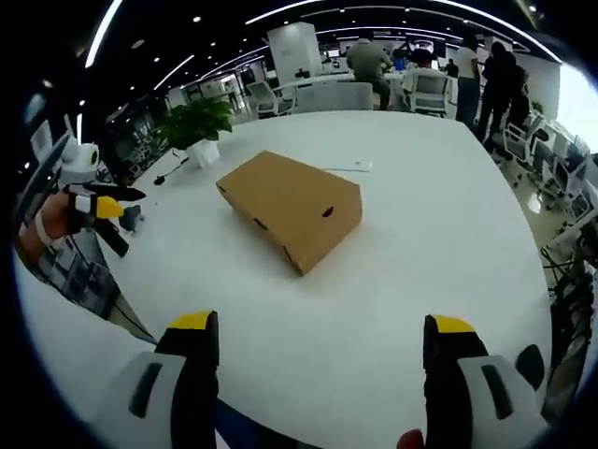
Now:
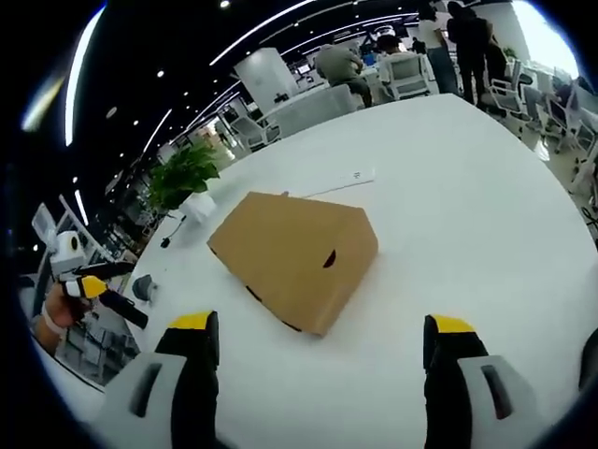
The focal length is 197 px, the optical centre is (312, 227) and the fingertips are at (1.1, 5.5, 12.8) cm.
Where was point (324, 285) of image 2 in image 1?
[319, 229]
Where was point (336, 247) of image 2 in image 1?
[334, 205]
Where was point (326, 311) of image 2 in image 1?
[312, 252]
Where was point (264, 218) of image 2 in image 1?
[277, 172]
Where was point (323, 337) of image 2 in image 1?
[304, 275]
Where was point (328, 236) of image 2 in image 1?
[328, 196]
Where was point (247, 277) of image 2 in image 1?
[256, 212]
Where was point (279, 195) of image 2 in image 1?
[291, 159]
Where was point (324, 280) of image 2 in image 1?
[320, 225]
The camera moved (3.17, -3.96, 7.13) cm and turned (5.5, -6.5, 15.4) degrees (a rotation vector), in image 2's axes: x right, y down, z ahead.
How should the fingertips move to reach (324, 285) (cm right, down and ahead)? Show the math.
Match in image 1: (319, 229)
Lens distortion: small
Corrected for the turn = (319, 229) rotated by (-5.5, 6.5, -15.4) degrees = (344, 243)
Parallax in y = 243 - 285 = -42 px
Pixels from centre = 243 - 227 = 16 px
Depth = (focal length * move down - pixels from centre * move ahead) / parallax = (197 * (-3.96) - 16 * 7.13) / (-42) = (-780.12 - 114.08) / (-42) = -894.2 / (-42) = 21.3 cm
Right of the camera ≈ 1.4 cm
Down from the camera ≈ 6.5 cm
Offset = (right, down, depth) - fingertips = (1.4, 6.5, 21.3) - (1.1, 5.5, 12.8) = (0.3, 1.0, 8.5) cm
Between the fingers? no
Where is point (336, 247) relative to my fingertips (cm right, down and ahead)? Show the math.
Match in image 1: (334, 205)
Lens distortion: small
Corrected for the turn = (334, 205) rotated by (-5.5, 6.5, -15.4) degrees = (352, 215)
Parallax in y = 215 - 247 = -32 px
Pixels from centre = 215 - 227 = -12 px
Depth = (focal length * move down - pixels from centre * move ahead) / parallax = (197 * (-3.96) - (-12) * 7.13) / (-32) = (-780.12 - (-85.56)) / (-32) = -694.56 / (-32) = 21.7 cm
Right of the camera = (x - centre x) * depth / focal length = (336 - 312) * 21.7 / 197 = 2.6 cm
Down from the camera = (y - centre y) * depth / focal length = (247 - 227) * 21.7 / 197 = 2.2 cm
Offset = (right, down, depth) - fingertips = (2.6, 2.2, 21.7) - (1.1, 5.5, 12.8) = (1.5, -3.3, 8.9) cm
Between the fingers? no
